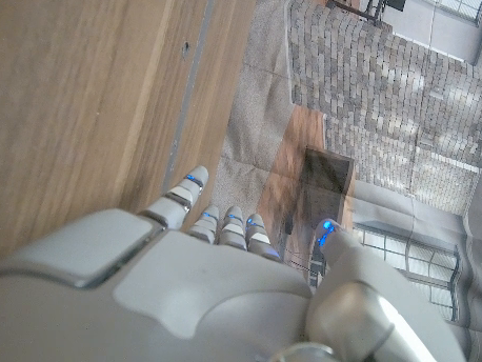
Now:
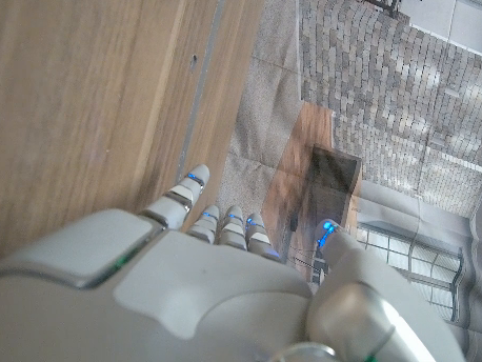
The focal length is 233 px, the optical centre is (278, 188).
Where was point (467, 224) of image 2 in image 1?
[461, 222]
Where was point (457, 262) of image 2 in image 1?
[454, 260]
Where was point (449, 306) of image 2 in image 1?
[449, 306]
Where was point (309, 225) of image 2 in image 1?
[305, 227]
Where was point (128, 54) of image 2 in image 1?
[120, 17]
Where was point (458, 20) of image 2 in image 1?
[437, 29]
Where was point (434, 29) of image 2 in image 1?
[415, 37]
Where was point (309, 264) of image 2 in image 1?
[306, 267]
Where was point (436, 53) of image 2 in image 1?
[419, 58]
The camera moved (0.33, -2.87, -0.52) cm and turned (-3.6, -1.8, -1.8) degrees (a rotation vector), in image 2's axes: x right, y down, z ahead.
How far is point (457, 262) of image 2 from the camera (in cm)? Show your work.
Match in image 1: (454, 260)
Lens distortion: small, but non-square pixels can throw off triangulation
Depth ≈ 57.7 cm
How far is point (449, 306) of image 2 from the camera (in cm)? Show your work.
Match in image 1: (449, 306)
Lens distortion: small, but non-square pixels can throw off triangulation
Depth ≈ 58.2 cm
